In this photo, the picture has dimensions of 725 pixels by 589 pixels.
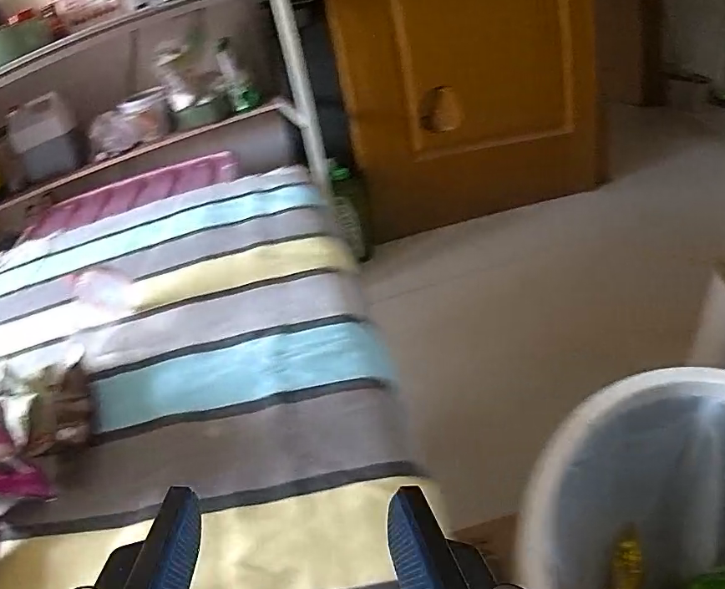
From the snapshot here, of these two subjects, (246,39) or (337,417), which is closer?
(337,417)

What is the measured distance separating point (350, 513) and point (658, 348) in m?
0.989

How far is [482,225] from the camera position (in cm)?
139.0

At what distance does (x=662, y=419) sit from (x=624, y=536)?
101 mm

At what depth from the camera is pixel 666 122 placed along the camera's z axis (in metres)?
2.139

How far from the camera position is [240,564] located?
0.166 meters

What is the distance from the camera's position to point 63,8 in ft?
2.839

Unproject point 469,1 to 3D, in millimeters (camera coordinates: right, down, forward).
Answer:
(281, -721, 1097)

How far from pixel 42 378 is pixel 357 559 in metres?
0.231

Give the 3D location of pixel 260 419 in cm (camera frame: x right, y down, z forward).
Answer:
(-4.6, 5.7, 22.5)

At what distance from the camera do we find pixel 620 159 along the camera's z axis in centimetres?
173.7

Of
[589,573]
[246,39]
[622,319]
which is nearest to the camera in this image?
[589,573]

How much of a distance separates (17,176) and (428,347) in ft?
3.630

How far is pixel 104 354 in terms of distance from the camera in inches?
11.13

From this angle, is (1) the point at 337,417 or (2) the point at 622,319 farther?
(2) the point at 622,319

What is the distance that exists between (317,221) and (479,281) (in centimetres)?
86.0

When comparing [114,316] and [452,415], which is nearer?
[114,316]

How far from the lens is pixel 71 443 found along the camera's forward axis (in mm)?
211

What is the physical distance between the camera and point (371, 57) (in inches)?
43.57

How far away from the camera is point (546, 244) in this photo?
128.7cm

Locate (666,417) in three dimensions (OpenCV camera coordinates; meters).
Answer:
(0.192, 0.067, 0.275)

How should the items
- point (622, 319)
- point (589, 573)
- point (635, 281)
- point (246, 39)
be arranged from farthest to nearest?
point (246, 39) > point (635, 281) > point (622, 319) > point (589, 573)

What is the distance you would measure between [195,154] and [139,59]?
1.075ft
